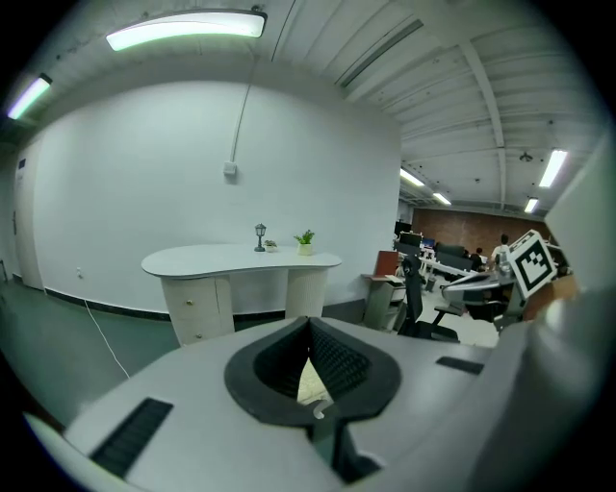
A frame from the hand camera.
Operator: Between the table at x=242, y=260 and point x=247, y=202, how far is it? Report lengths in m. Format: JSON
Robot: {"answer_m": 0.47}
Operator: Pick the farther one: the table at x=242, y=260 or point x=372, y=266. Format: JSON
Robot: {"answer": "point x=372, y=266"}
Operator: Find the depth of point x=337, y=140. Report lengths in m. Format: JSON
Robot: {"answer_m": 1.13}
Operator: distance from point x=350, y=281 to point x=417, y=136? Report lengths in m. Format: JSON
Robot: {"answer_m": 2.70}
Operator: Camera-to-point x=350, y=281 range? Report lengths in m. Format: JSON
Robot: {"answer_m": 1.62}
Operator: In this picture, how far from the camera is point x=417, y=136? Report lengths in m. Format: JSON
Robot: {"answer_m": 1.81}
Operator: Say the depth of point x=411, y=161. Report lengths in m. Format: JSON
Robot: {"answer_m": 2.79}
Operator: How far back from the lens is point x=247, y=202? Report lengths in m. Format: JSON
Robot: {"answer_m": 0.98}
